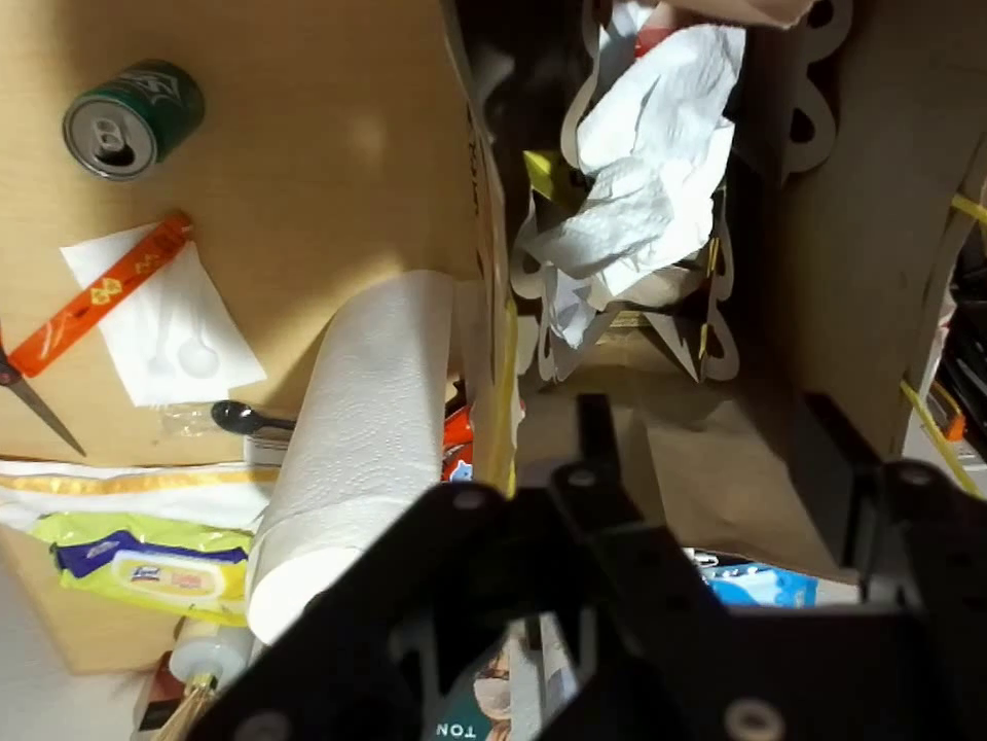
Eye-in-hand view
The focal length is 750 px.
Check which of the wooden table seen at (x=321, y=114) and the green can is farther from the camera.

wooden table

Ignore everything else; how wide is the green can? Give it in mm. Digits only.

60

How far does the camera sit from the tall brown paper bag? Give it in mm. Digits only.

339

